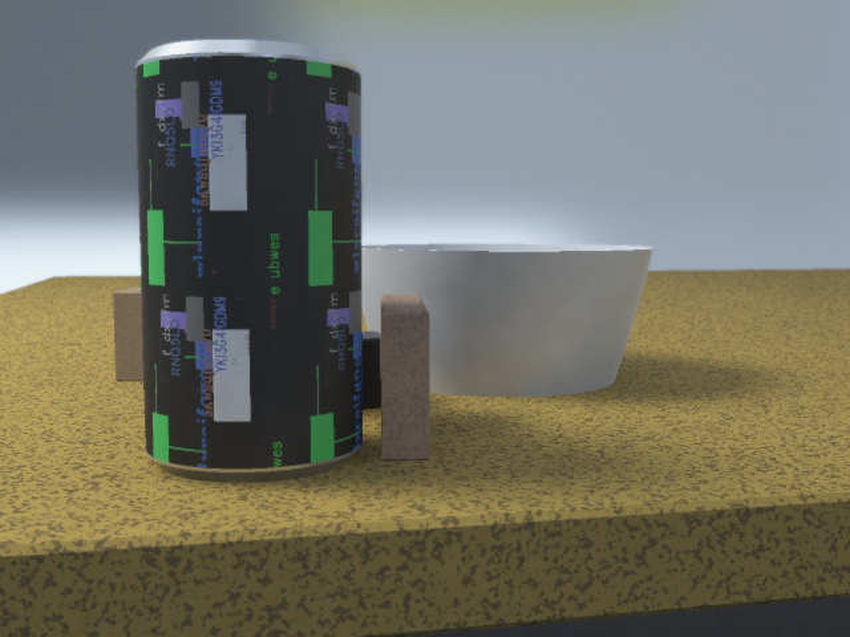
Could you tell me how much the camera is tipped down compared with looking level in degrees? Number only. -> 6
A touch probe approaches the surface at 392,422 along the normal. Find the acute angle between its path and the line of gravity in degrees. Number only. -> 90
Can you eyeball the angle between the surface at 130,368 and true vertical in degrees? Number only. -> 0
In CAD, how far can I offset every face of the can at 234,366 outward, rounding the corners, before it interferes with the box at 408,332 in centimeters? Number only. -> 0.6
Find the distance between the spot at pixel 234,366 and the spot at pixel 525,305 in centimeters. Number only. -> 15.9
